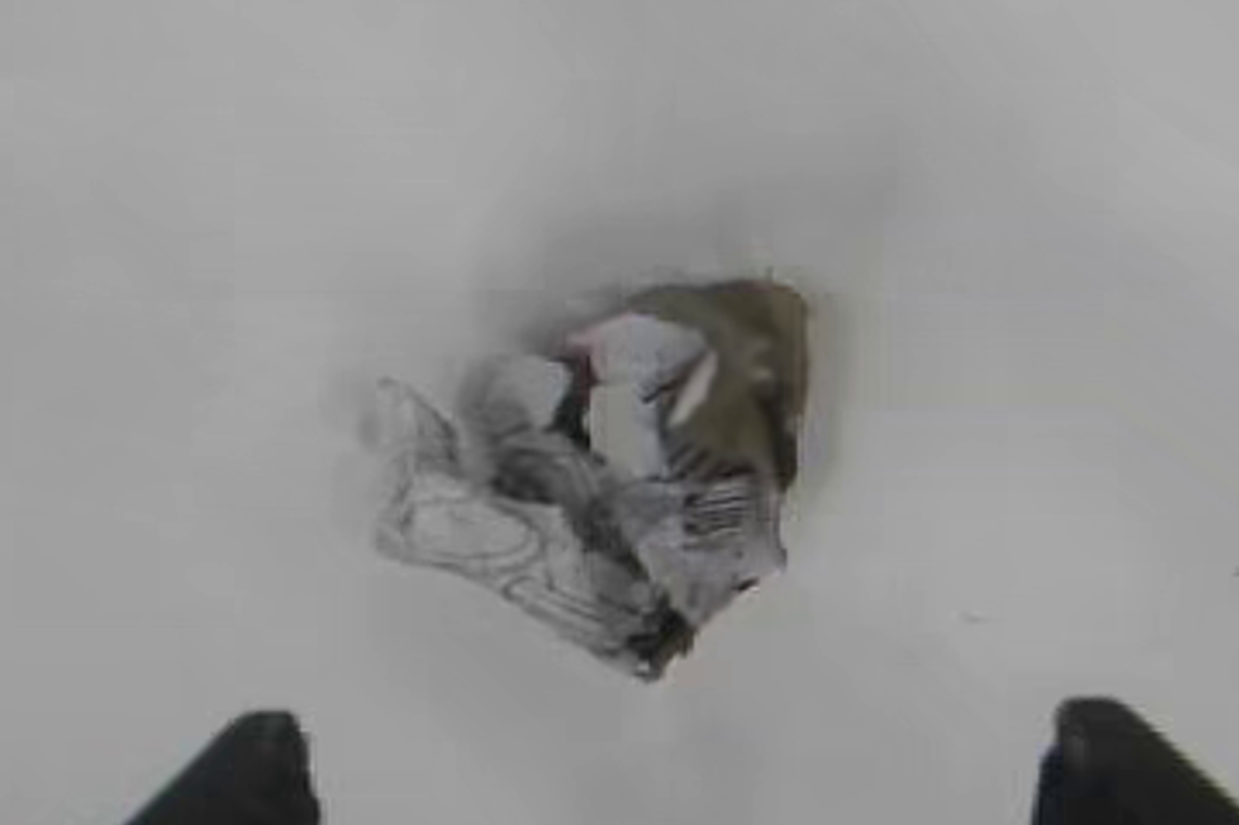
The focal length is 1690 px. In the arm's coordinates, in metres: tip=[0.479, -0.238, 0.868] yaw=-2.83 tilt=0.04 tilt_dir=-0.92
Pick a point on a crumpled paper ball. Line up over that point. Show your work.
Crumpled paper ball: at (591, 460)
Spot straight below the gripper: (661, 397)
Offset right in the image ≈ -0.007 m
Offset up in the image ≈ -0.006 m
Image right, in the arm's axes = (cos(yaw), sin(yaw)) = (cos(-2.83), sin(-2.83)) = (-0.952, -0.307)
Image up, in the arm's axes = (-sin(yaw), cos(yaw)) = (0.307, -0.952)
Move = offset right · image right + offset up · image up = -0.007 · (-0.952, -0.307) + (-0.006) · (0.307, -0.952) = (0.005, 0.008) m
Goal = tip + move = (0.479, -0.238) + (0.005, 0.008) = (0.484, -0.230) m
Length of the move = √(0.005² + 0.008²) = 0.009 m
Lined up already (within 0.02 m)? 0.009 < 0.02, so yes
